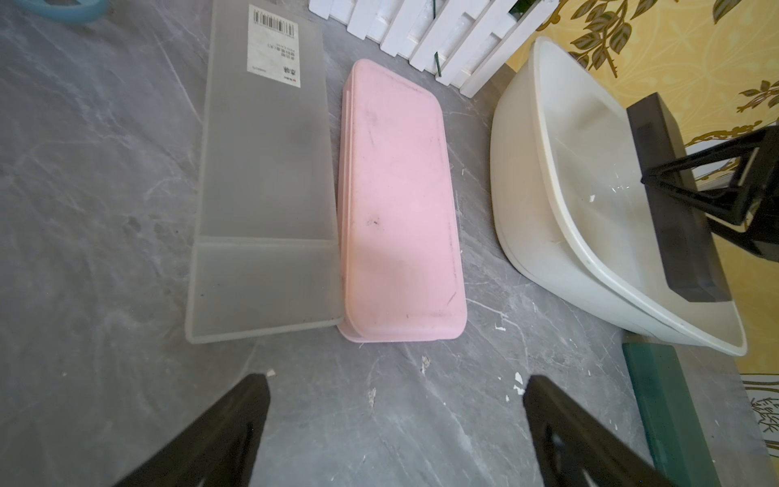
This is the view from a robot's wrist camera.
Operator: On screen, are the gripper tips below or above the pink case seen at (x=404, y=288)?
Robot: below
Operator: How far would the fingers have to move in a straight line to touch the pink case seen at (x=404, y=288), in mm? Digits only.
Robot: 76
